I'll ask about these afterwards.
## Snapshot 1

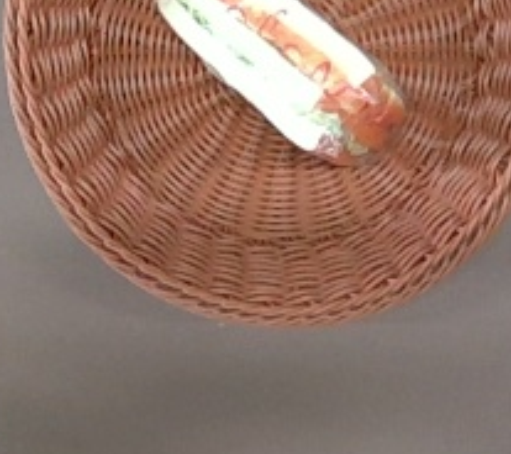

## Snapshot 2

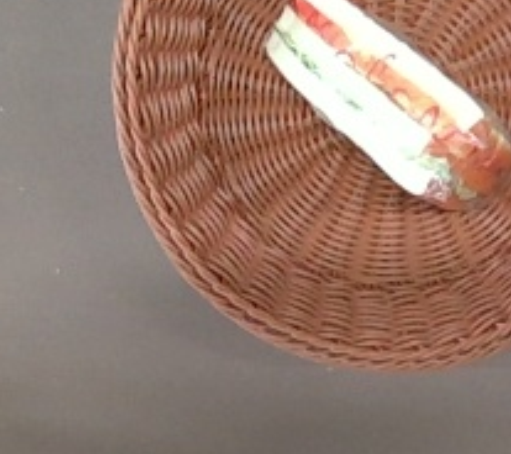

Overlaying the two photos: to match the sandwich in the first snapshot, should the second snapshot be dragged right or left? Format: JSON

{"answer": "left"}

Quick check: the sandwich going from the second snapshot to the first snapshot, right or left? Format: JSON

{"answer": "left"}

